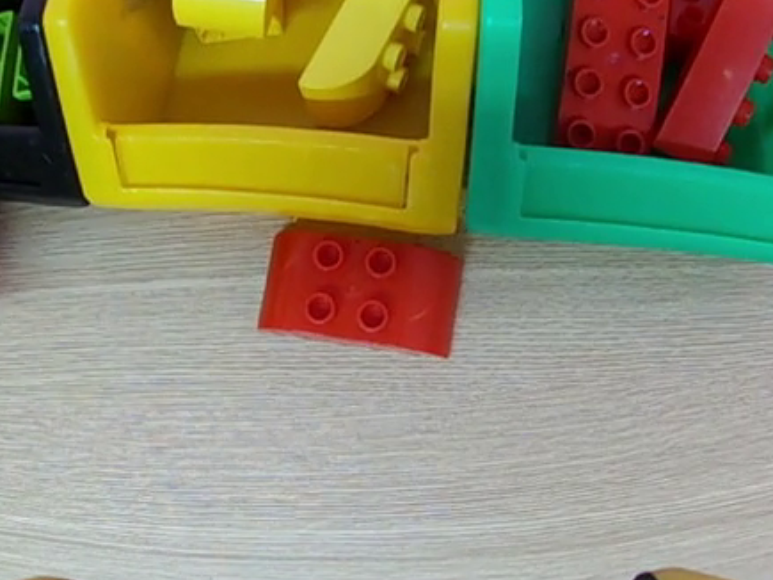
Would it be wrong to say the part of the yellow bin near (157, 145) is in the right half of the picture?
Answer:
Yes
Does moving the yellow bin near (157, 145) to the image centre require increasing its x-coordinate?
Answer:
Yes
